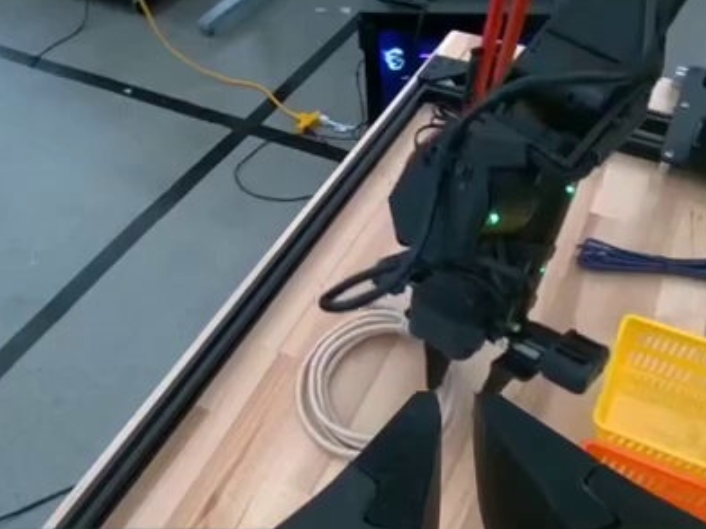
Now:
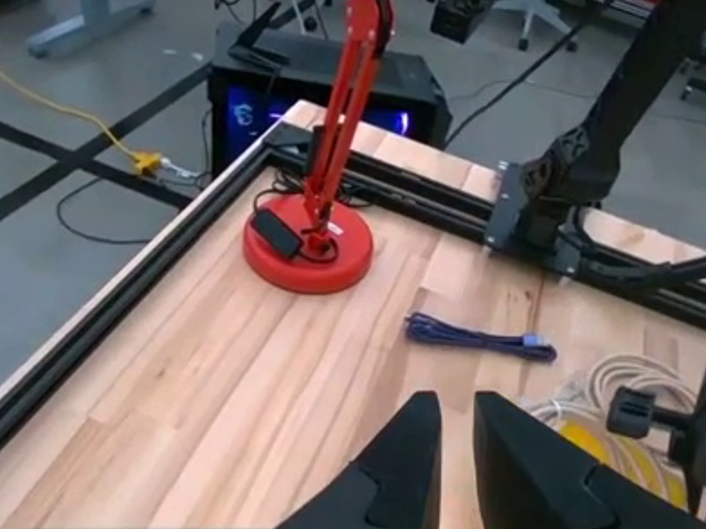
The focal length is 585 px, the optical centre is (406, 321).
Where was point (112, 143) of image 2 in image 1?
[276, 106]
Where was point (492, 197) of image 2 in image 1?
[668, 108]
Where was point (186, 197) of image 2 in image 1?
[345, 149]
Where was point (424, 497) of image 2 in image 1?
on the gripper
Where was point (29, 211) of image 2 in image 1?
[212, 178]
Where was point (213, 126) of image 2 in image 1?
[366, 76]
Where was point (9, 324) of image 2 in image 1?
[206, 281]
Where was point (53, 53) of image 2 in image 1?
[219, 29]
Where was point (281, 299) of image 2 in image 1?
hidden
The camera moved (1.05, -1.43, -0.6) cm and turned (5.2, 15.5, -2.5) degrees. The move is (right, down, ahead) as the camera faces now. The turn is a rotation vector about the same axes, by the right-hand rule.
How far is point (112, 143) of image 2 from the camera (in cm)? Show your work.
In image 1: (276, 106)
Lens distortion: small
With the camera's turn undone = (276, 106) rotated by (-5.2, -15.5, 2.5) degrees = (111, 137)
Parallax in y = 137 - 143 = -6 px, too small to triangulate
Depth ~ 217.8 cm
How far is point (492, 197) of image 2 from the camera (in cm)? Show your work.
In image 1: (668, 108)
Lens distortion: small
With the camera's turn undone = (668, 108) rotated by (-5.2, -15.5, 2.5) degrees = (497, 188)
Parallax in y = 188 - 197 = -9 px, too small to triangulate
Depth ~ 83.8 cm
